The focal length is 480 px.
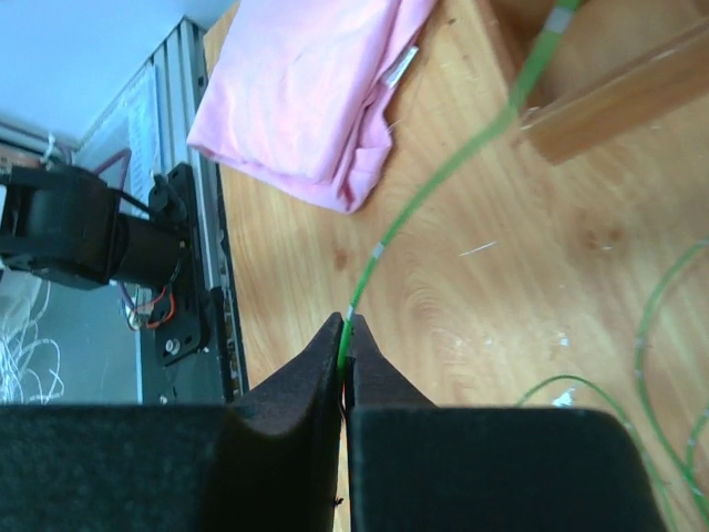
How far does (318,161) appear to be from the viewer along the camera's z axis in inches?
13.08

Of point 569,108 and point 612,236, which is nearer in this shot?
point 569,108

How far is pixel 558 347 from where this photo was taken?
0.238 metres

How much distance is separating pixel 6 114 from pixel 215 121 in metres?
0.412

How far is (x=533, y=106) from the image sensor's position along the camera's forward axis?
0.225 meters

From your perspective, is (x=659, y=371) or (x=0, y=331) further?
(x=0, y=331)

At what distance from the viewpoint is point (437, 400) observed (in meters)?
0.274

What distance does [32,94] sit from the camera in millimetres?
636

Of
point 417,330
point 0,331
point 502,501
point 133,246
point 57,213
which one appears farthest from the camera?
point 0,331

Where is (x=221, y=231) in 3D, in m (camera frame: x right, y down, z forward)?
(-0.124, -0.032, 0.446)

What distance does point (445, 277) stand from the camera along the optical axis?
0.938 feet

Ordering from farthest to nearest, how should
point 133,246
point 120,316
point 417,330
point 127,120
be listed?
point 127,120, point 120,316, point 133,246, point 417,330

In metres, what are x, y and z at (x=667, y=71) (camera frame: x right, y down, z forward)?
(0.133, -0.083, 0.196)

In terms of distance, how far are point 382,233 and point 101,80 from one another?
53.1 cm

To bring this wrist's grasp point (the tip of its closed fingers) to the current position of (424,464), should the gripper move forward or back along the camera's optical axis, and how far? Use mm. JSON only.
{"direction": "back", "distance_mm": 118}

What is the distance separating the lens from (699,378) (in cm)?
19.9

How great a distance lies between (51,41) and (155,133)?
0.178 metres

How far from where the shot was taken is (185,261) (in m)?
0.450

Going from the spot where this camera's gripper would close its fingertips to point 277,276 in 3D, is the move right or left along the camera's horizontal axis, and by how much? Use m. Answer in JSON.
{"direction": "left", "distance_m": 0.059}

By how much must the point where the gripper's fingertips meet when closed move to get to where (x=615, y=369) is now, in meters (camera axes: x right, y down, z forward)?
(0.125, 0.030, 0.070)

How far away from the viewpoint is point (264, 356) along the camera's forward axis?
374 millimetres

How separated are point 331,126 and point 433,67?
0.081 m

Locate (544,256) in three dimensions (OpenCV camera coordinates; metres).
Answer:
(0.101, -0.005, 0.251)

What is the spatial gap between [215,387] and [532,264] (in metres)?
0.279

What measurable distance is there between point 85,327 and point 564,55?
1.877 ft

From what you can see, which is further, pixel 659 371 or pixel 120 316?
pixel 120 316

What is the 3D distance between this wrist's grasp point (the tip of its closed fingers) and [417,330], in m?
0.149
